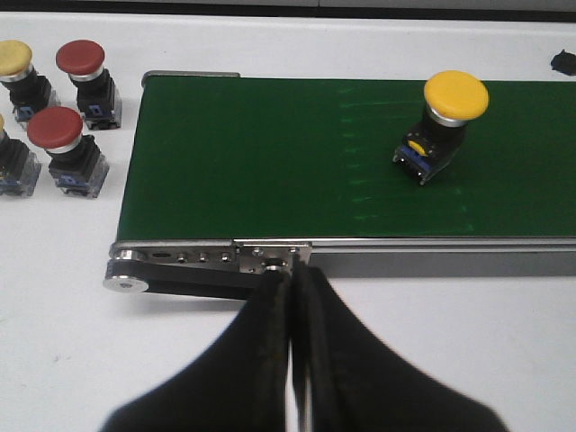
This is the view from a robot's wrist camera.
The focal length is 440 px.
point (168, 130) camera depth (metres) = 0.34
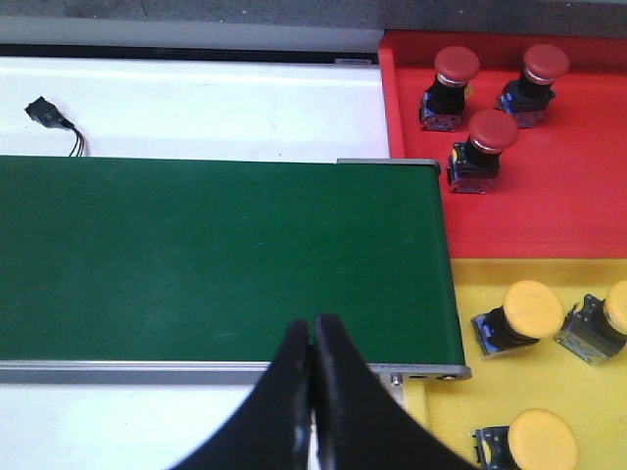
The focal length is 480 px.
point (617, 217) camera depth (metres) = 0.43
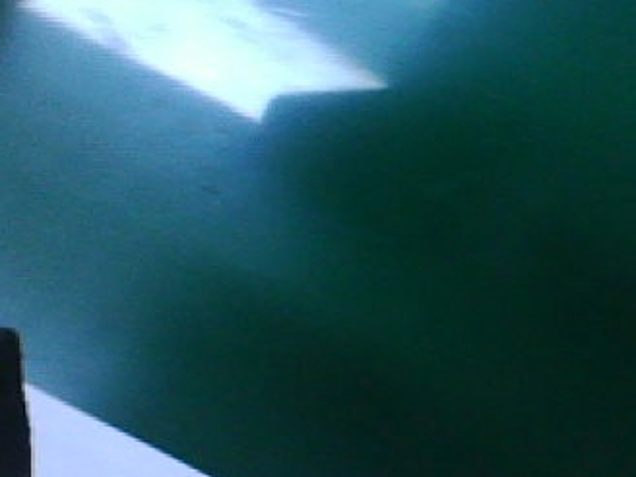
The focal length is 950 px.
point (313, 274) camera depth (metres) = 0.22
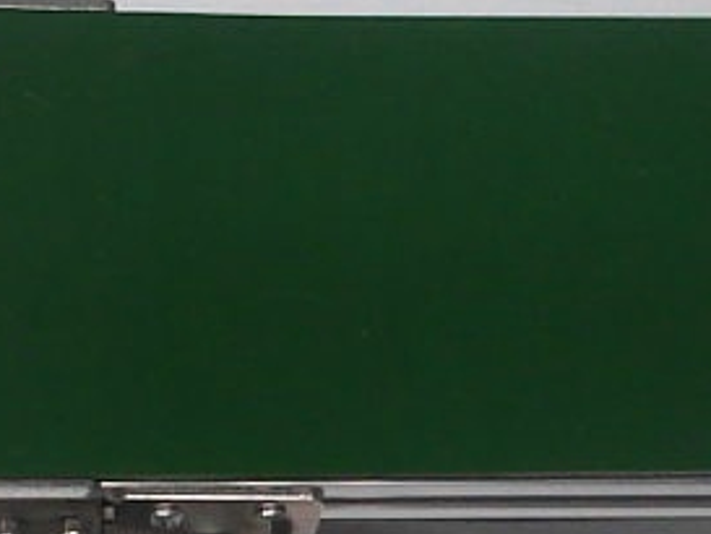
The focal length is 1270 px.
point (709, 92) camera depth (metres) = 0.38
